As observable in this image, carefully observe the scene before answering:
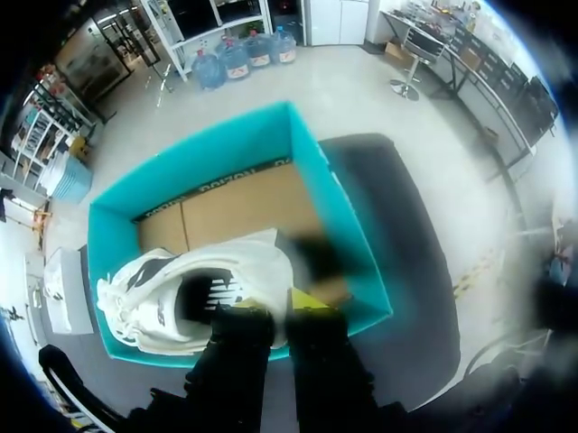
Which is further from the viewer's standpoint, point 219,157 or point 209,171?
point 209,171

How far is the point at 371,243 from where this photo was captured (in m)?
0.31

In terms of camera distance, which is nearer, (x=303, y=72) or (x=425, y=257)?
(x=425, y=257)

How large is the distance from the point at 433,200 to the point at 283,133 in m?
1.37

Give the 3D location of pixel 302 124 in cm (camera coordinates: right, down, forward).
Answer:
(2.3, -11.6, 21.5)

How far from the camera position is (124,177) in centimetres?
22.2

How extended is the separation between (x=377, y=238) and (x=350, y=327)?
0.657 feet

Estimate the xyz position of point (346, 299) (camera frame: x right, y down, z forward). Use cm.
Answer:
(10.1, 13.1, 27.7)

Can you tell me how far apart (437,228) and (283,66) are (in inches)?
84.05

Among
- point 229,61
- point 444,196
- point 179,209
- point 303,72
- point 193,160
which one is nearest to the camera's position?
point 193,160

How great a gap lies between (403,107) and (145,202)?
203.9 centimetres

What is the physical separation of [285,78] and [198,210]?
71.89 inches

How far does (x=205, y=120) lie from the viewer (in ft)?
4.76

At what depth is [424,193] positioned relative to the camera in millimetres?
1105

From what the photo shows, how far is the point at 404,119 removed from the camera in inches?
50.98

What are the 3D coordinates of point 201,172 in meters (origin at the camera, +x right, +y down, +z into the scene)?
(-0.142, -0.080, 0.304)

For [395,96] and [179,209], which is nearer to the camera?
[179,209]

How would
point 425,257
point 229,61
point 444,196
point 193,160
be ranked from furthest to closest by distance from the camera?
1. point 229,61
2. point 444,196
3. point 425,257
4. point 193,160

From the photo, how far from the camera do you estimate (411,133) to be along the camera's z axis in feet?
4.10

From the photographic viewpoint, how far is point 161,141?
145.6 cm

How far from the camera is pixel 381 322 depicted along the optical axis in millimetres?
272

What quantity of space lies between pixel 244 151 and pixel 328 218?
0.17 metres

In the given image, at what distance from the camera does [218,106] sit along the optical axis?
1483mm
